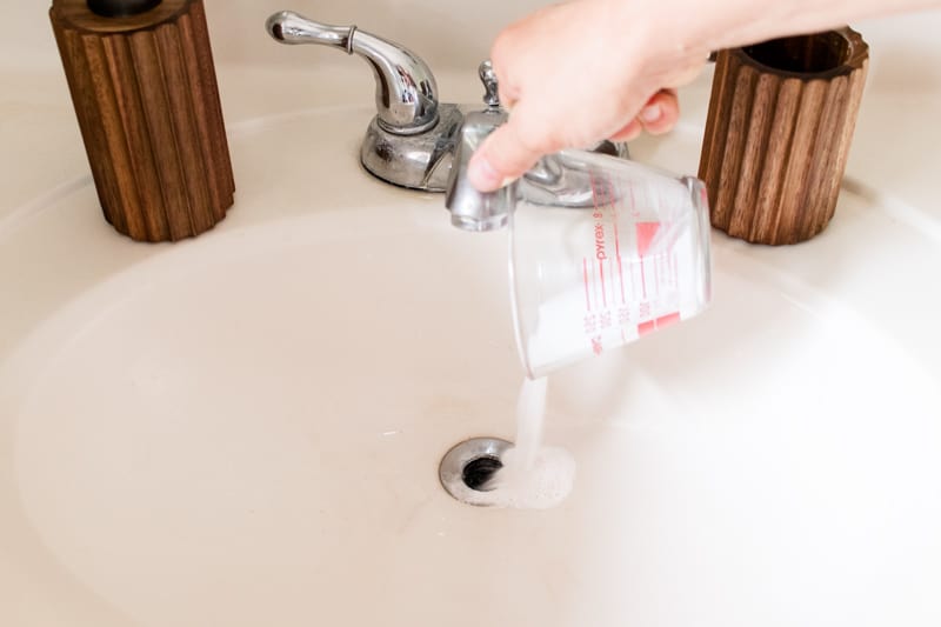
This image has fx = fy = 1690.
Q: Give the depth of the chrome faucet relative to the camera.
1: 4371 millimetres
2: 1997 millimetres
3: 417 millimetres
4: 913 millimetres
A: 4
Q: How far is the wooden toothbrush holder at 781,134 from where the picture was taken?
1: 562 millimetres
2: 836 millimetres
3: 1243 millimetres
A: 2
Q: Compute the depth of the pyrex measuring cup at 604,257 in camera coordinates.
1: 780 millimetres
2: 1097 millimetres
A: 1
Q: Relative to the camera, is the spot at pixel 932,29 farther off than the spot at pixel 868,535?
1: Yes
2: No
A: 1
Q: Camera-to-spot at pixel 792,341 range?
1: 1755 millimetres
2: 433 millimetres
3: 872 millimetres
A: 3
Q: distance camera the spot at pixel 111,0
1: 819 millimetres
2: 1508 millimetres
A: 1
